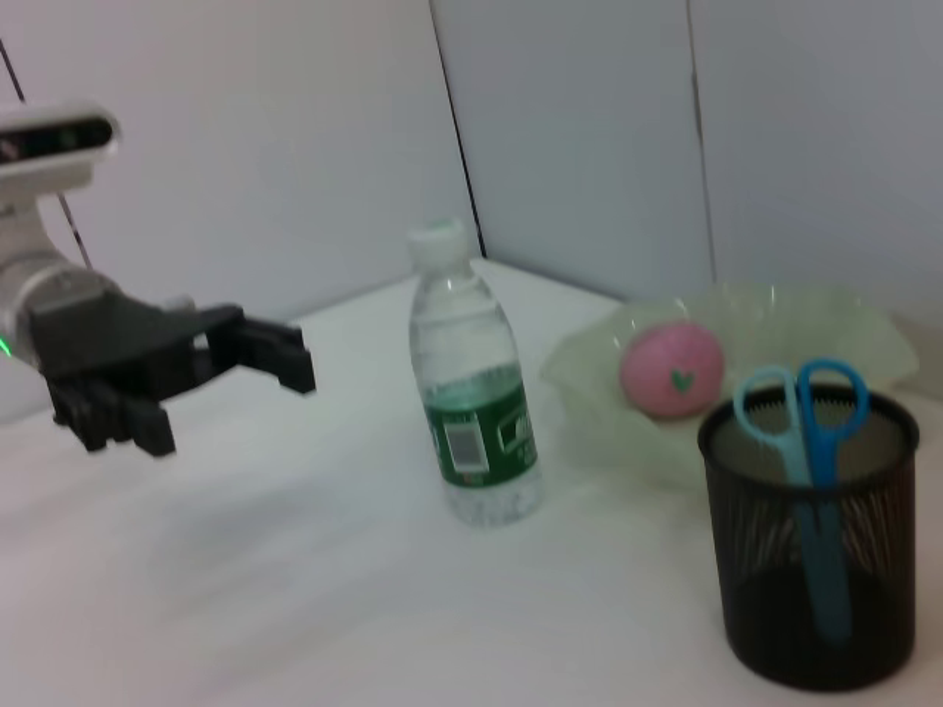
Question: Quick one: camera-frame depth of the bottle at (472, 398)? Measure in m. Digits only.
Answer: 0.488

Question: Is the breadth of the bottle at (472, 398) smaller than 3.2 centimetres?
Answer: no

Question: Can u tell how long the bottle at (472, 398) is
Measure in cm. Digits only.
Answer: 17.8

